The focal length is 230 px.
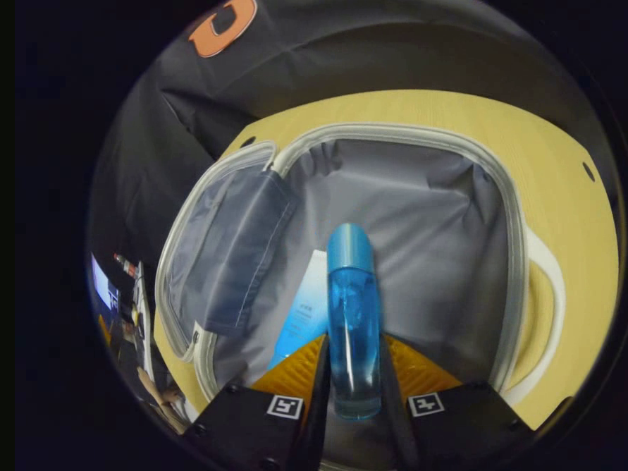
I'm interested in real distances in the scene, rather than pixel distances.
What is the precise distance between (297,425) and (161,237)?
112.4cm

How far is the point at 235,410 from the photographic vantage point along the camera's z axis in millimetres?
58

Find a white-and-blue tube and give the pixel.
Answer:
[302,312]

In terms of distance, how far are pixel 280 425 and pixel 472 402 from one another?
0.070m

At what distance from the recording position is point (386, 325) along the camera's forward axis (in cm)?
15.8

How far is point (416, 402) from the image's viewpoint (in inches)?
2.17

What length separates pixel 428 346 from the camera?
0.444 ft

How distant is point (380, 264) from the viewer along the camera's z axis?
0.187 metres

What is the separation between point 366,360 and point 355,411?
0.040 m

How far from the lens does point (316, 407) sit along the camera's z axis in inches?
2.66

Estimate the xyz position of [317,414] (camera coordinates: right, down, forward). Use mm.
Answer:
(-2, 79, 65)

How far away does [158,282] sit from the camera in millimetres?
321

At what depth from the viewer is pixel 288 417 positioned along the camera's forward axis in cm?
5.7

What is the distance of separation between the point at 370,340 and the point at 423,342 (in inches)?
2.08

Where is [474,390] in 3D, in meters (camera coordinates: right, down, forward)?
(0.059, 0.066, 0.053)

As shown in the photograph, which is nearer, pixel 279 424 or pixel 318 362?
pixel 279 424

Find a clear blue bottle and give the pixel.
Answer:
[352,317]
